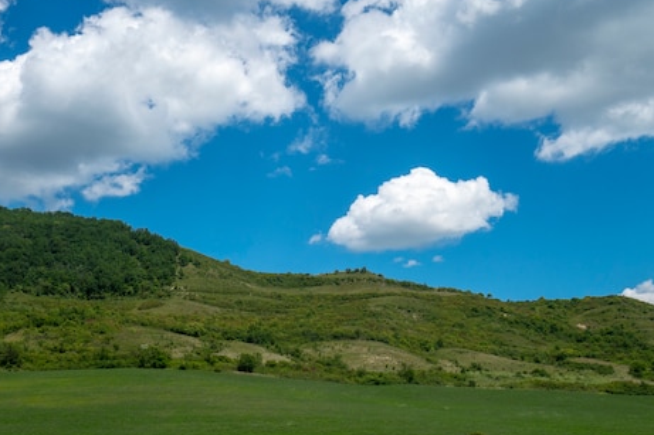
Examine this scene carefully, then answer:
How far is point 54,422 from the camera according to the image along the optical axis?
224 ft

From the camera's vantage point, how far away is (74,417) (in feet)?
236

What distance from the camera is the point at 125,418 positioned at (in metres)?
72.7

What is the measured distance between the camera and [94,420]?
233ft

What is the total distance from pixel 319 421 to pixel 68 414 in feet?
95.1

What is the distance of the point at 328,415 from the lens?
78548 mm

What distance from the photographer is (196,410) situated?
262ft

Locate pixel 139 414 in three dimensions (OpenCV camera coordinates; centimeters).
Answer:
(-2220, 2350, 7583)

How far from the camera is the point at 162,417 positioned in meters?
74.4

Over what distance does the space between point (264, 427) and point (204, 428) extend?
633 cm

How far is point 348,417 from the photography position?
253 ft

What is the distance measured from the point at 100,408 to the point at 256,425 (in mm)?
22905

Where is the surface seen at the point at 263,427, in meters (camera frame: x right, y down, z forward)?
(-6.84, 22.69, 68.19)

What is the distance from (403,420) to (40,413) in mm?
42495

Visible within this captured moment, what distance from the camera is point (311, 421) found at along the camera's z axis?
72835 millimetres

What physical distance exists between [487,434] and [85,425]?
1668 inches

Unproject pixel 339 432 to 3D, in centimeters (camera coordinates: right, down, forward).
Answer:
(135, 2234, 6503)
